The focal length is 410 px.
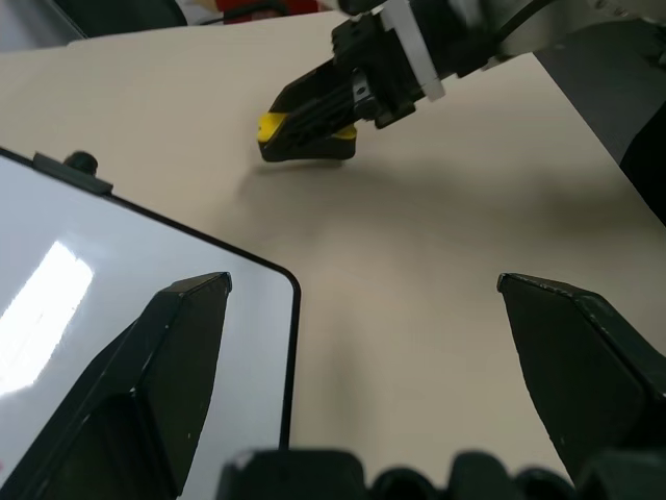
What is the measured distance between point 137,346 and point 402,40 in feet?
0.683

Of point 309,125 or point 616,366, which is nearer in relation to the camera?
point 616,366

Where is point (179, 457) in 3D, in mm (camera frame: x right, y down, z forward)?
(-26, 35, 69)

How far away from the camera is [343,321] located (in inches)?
8.56

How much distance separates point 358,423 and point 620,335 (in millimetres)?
134

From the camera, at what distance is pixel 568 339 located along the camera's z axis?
0.075 metres

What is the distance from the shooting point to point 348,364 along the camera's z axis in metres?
0.201

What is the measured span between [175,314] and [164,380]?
1.1cm

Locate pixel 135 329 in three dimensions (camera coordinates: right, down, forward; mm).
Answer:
(-33, 13, 67)

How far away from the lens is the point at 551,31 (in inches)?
8.08

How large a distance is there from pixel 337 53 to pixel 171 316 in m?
0.206

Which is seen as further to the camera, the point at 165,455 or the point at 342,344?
the point at 342,344

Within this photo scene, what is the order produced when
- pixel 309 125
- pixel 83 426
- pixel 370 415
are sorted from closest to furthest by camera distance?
pixel 83 426 < pixel 370 415 < pixel 309 125

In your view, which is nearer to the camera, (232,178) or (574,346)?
(574,346)

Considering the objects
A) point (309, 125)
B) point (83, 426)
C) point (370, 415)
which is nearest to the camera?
point (83, 426)

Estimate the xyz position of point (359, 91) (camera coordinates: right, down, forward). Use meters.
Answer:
(0.015, -0.091, 0.233)

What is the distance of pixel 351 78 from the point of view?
0.238 m

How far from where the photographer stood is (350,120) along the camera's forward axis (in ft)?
0.839

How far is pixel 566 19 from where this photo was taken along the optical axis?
199 mm

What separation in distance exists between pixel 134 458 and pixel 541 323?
0.259ft

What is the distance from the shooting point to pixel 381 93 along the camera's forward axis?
9.24 inches

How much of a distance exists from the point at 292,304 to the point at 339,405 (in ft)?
0.205

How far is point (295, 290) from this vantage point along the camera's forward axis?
0.234m
